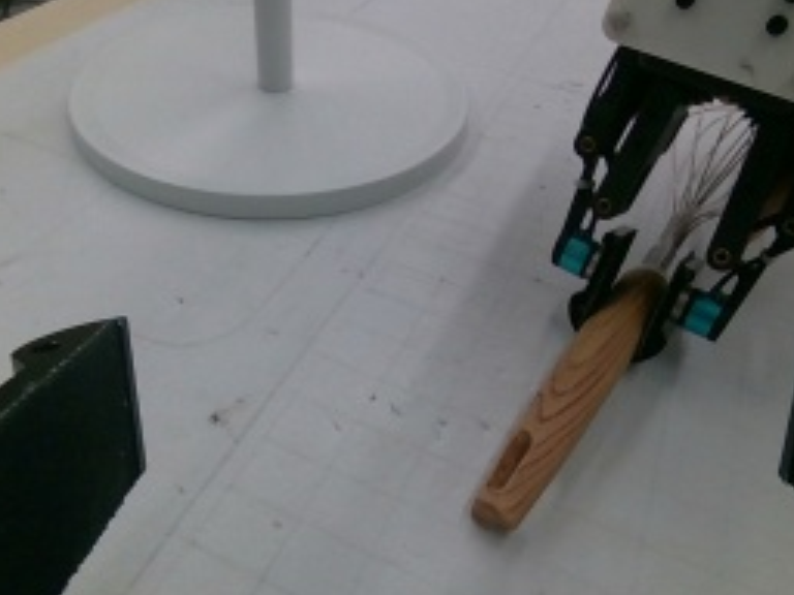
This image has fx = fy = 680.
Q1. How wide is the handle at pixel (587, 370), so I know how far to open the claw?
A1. 0.020 meters

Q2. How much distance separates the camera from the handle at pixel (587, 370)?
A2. 0.223 meters

